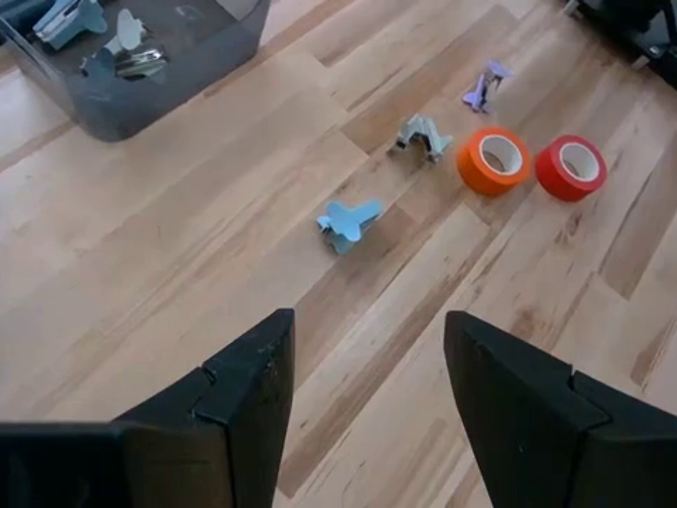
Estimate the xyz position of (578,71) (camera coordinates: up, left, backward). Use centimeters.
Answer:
(21.3, -28.0, -53.7)

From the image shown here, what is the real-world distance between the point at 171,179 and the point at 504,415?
33.6 cm

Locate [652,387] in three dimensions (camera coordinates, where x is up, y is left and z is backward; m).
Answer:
(-0.118, -0.278, -0.406)

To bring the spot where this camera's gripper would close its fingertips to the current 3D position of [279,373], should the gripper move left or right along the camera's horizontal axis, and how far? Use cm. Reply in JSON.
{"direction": "left", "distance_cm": 1.9}

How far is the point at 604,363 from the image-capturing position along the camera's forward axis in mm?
402

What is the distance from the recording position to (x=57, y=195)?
1.092 feet

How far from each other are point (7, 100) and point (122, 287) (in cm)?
17.9

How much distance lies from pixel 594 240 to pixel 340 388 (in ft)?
0.969

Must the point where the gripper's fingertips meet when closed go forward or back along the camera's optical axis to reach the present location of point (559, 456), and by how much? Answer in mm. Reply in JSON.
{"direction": "back", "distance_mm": 46}

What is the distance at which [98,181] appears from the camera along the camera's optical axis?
1.130 feet

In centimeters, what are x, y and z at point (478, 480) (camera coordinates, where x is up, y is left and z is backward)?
(-16.8, -10.4, -33.8)

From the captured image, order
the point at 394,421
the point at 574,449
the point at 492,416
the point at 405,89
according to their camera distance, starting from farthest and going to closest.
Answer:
the point at 405,89 > the point at 394,421 > the point at 492,416 > the point at 574,449

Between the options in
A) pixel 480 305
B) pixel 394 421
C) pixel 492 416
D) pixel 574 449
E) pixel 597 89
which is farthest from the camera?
pixel 597 89

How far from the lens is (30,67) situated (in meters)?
0.343

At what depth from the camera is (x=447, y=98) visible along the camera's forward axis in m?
0.467

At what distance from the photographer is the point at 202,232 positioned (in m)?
0.351

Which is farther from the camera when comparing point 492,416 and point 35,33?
point 35,33

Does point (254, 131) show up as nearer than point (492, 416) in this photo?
No

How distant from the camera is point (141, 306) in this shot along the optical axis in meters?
0.320

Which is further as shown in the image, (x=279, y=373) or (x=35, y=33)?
(x=35, y=33)

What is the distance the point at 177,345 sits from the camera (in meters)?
0.317

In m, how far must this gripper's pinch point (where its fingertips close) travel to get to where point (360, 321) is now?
0.251

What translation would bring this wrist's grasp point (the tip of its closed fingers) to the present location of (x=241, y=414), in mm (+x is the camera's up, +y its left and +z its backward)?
(-2, 21, 47)

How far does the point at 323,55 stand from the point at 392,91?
2.98 inches

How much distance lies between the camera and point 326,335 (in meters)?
0.347

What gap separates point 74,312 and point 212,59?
0.224m

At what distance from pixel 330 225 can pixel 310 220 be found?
0.027 m
